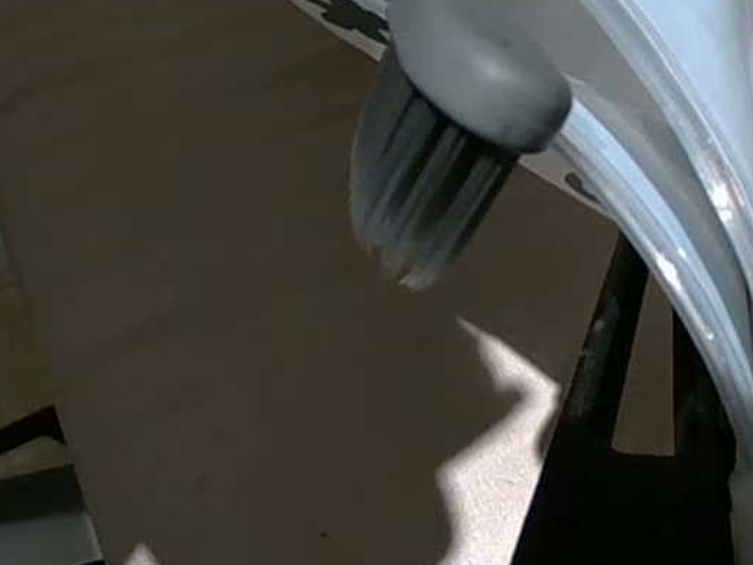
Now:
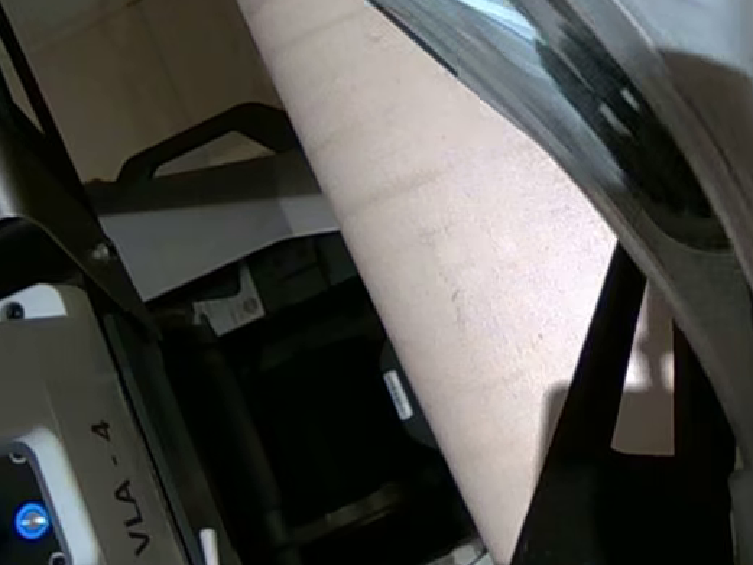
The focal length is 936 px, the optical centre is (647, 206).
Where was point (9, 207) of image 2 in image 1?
out of view
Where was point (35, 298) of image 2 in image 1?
out of view
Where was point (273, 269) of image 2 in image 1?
out of view
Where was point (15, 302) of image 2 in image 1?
out of view
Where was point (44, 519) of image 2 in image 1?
out of view
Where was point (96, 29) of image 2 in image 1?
out of view
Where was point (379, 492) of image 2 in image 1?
out of view
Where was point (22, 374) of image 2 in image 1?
out of view
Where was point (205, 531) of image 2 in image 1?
out of view
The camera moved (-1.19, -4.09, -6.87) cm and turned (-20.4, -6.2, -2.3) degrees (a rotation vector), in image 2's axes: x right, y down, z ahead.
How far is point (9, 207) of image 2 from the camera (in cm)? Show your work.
In image 1: out of view, so can't triangulate
Depth by eye ≈ 41.5 cm
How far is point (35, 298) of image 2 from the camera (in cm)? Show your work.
In image 1: out of view, so can't triangulate
Depth by eye ≈ 41.7 cm
